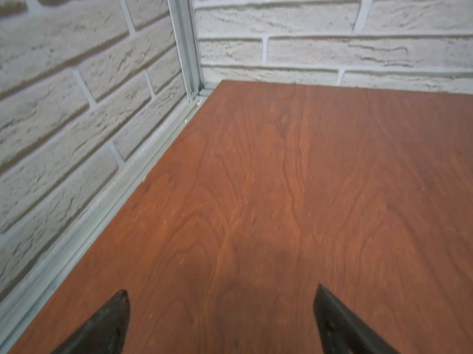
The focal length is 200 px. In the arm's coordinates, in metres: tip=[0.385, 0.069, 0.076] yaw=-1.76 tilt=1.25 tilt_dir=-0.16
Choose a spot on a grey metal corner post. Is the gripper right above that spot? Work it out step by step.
Grey metal corner post: at (181, 36)
Spot straight below the gripper: (229, 332)
Gap right in the picture ≈ -0.073 m
Gap up in the picture ≈ 0.435 m
Picture right, in the arm's axes = (cos(yaw), sin(yaw)) = (cos(-1.76), sin(-1.76)) = (-0.188, -0.982)
Picture up, in the arm's axes = (-sin(yaw), cos(yaw)) = (0.982, -0.188)
Move = gap right × picture right + gap up × picture up = -0.073 × (-0.188, -0.982) + 0.435 × (0.982, -0.188) = (0.441, -0.010) m
Target = tip + move = (0.385, 0.069) + (0.441, -0.010) = (0.826, 0.059) m
Length of the move = √(0.441² + (-0.010)²) = 0.441 m
Lined up (within 0.02 m)? 0.441 ≥ 0.02, so no
